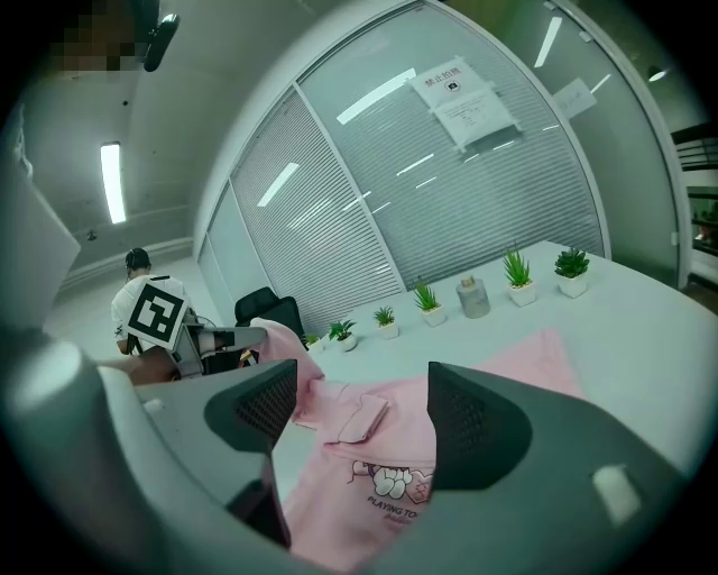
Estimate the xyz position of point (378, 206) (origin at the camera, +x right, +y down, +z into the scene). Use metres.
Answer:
(0.094, -0.388, 0.834)

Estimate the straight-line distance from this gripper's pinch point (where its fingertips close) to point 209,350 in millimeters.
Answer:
194

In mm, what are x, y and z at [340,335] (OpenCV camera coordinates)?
(-63, 171, 518)

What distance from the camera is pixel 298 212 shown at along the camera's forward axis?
3.493ft

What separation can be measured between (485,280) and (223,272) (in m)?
2.682

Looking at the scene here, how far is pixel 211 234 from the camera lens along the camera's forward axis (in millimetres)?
1853

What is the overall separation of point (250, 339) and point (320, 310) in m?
1.055

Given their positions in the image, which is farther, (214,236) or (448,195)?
(214,236)

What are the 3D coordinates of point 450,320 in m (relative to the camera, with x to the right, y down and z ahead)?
(0.232, 0.102, 0.401)

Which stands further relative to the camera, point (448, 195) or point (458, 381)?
point (448, 195)

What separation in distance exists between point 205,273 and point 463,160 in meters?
3.647

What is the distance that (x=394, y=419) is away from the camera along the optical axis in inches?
7.83

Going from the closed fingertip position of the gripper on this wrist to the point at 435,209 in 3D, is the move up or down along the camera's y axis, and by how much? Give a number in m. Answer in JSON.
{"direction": "up", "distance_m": 0.387}

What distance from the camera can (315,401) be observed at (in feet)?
1.001

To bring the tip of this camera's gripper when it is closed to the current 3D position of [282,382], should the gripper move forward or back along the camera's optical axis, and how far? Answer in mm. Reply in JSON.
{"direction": "back", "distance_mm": 34}

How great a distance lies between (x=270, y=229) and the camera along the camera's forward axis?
1.242m

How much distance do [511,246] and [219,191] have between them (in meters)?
2.569

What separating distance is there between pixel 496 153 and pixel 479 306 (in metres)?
0.717

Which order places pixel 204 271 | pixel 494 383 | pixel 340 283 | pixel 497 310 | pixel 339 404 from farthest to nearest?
pixel 204 271, pixel 340 283, pixel 497 310, pixel 339 404, pixel 494 383

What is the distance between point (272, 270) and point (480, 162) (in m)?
1.599

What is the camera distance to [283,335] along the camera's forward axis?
0.271m

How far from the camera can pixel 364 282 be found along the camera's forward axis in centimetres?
100.2

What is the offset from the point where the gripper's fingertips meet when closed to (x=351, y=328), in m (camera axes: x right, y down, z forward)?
(-0.030, 0.150, 0.601)

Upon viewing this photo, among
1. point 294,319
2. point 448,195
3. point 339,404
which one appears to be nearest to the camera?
point 339,404

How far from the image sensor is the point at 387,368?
0.344m

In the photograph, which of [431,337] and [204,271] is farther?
[204,271]

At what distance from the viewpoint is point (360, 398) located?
0.807 ft
